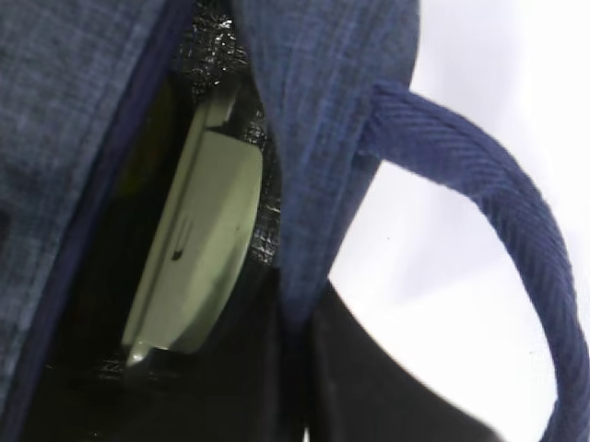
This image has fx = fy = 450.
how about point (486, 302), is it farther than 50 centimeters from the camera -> No.
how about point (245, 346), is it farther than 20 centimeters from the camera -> No.
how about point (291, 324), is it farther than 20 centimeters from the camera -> No.
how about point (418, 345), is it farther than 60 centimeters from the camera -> No.
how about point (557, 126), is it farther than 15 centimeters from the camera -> Yes.
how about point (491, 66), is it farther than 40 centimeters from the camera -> No.
